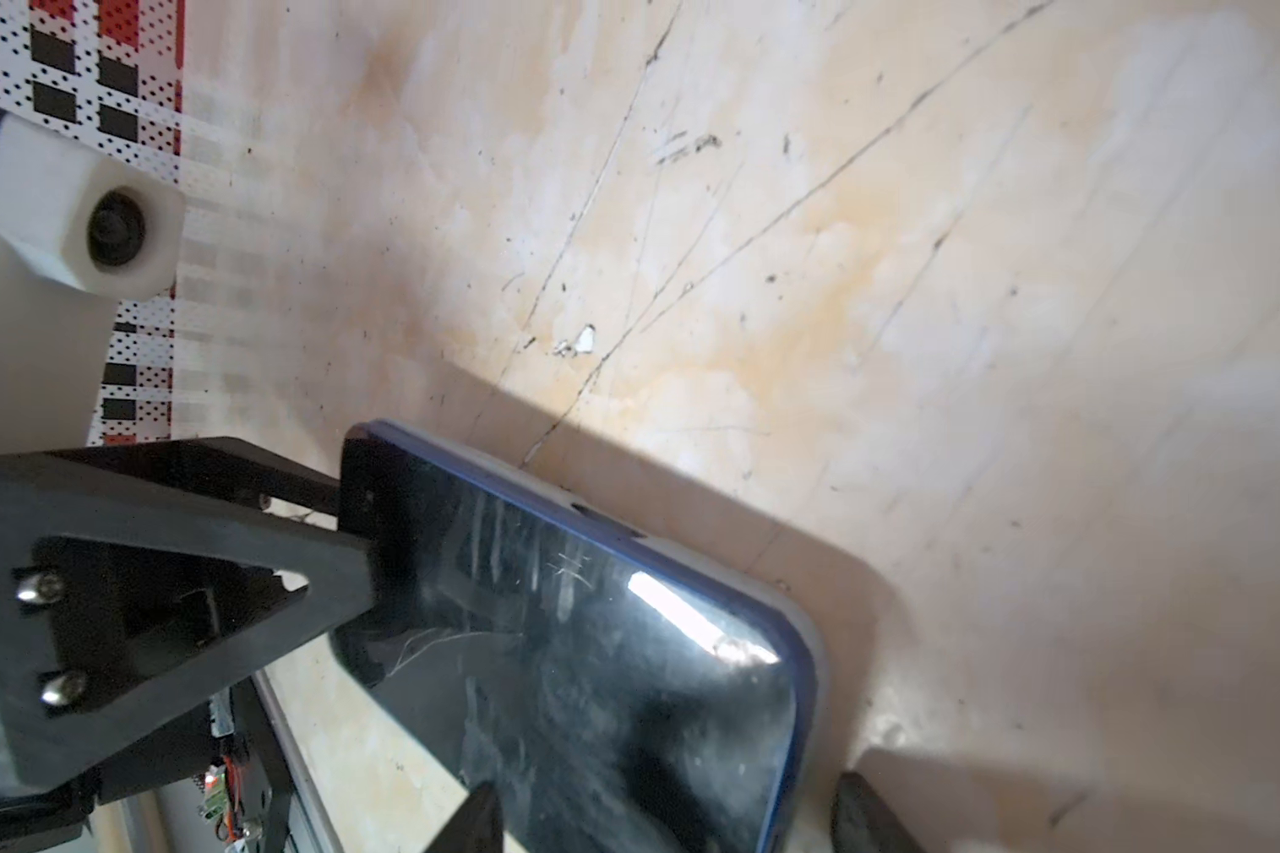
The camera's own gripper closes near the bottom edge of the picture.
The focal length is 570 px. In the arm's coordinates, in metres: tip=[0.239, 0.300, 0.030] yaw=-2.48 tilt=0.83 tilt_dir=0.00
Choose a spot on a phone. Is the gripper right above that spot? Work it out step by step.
Phone: at (588, 685)
Where the gripper would land: (674, 809)
Error right in the image ≈ -0.019 m
Error up in the image ≈ 0.018 m
Image right, in the arm's axes = (cos(yaw), sin(yaw)) = (cos(-2.48), sin(-2.48)) = (-0.789, -0.614)
Image up, in the arm's axes = (-sin(yaw), cos(yaw)) = (0.614, -0.789)
Move = error right × image right + error up × image up = -0.019 × (-0.789, -0.614) + 0.018 × (0.614, -0.789) = (0.026, -0.003) m
Target = tip + move = (0.239, 0.300) + (0.026, -0.003) = (0.265, 0.297) m
Length of the move = √(0.026² + (-0.003)²) = 0.026 m
Lined up (within 0.02 m)? 0.026 ≥ 0.02, so no
